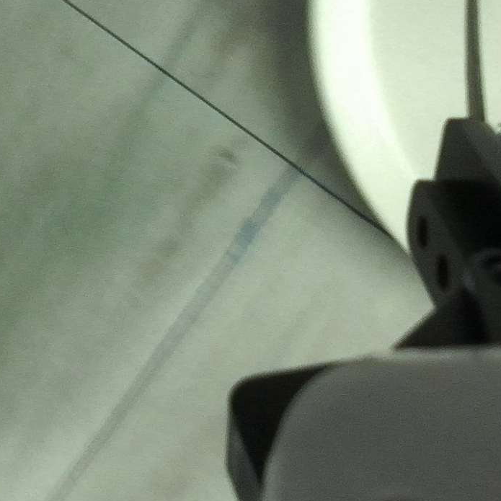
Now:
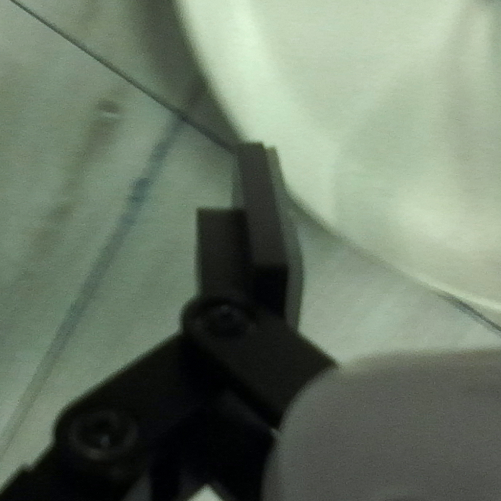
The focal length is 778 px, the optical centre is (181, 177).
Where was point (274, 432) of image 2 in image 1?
on the gripper
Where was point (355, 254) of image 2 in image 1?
out of view
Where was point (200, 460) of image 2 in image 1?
on the gripper
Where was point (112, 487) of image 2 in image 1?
on the gripper
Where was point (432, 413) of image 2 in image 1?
on the gripper
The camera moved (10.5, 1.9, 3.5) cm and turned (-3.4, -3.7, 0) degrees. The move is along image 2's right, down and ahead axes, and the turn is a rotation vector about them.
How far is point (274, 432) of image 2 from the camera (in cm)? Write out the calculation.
Match in image 1: it moves with the camera, so can't triangulate
Depth ≈ 8.2 cm
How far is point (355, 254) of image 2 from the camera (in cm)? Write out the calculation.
Match in image 1: out of view, so can't triangulate
Depth ≈ 25.6 cm
